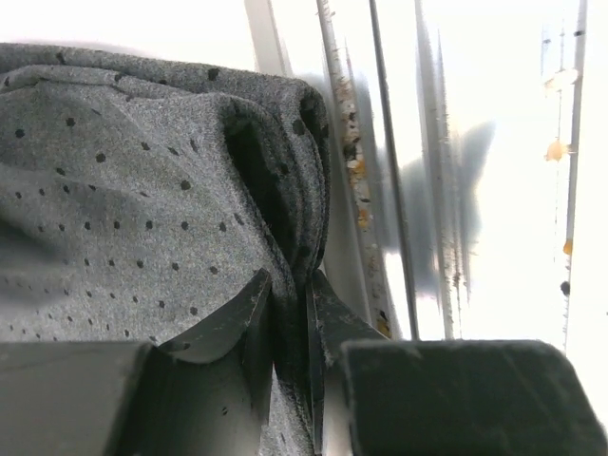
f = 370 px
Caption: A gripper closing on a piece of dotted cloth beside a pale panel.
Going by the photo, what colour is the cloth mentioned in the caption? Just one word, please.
Grey
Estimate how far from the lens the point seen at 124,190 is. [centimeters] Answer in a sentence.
The camera sees the point seen at 124,190 at a depth of 15.9 cm.
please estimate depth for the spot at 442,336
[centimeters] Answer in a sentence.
In this image, the depth of the spot at 442,336 is roughly 13.7 cm.
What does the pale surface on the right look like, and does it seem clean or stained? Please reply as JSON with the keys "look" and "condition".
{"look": "white and shiny, with long raised ridges or grooves", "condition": "stained"}
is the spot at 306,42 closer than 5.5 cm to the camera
Nope
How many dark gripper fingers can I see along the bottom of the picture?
Two fingers
